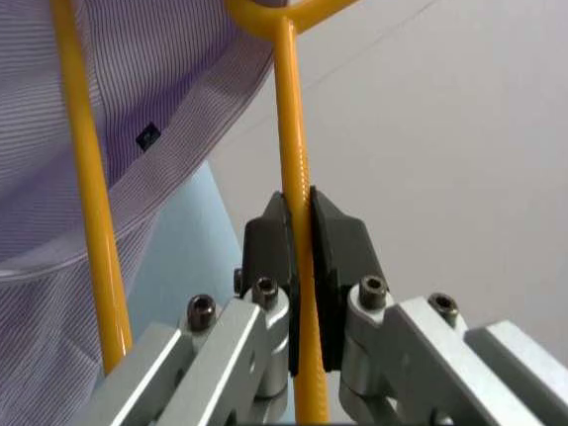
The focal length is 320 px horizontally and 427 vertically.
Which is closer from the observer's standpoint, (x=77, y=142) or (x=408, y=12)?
(x=77, y=142)

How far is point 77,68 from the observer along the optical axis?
0.154 m

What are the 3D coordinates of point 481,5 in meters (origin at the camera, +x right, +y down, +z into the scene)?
(0.342, -0.270, 0.572)

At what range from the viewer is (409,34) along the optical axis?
1.835ft

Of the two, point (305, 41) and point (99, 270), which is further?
point (305, 41)

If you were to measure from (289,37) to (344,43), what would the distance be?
442 mm

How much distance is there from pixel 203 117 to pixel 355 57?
1.439 feet

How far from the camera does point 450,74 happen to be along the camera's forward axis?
21.51 inches

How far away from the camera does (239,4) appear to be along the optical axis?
0.161 m

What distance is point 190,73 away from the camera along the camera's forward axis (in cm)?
18.9

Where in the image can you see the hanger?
(297, 185)

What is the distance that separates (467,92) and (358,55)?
0.601ft

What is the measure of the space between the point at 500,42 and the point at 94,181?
0.649m

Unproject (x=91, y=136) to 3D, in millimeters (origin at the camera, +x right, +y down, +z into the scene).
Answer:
(-93, -28, 150)

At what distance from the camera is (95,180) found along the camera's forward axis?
0.469 feet

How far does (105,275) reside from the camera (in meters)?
0.131

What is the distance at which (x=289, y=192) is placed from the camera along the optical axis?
0.138m
